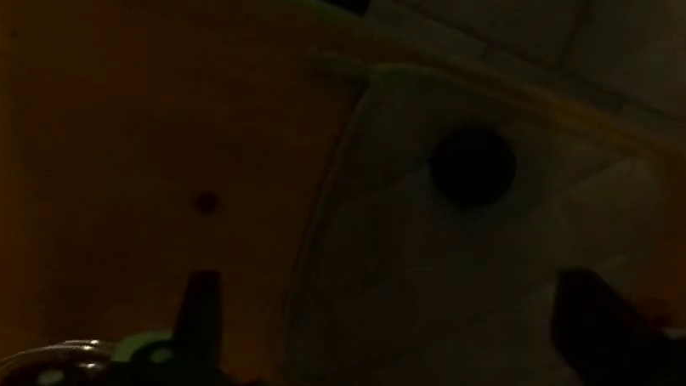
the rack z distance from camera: rack not found
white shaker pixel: not visible
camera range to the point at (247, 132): 14.2 in
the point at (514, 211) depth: 15.6 in
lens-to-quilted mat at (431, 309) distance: 15.8 in
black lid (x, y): (474, 166)
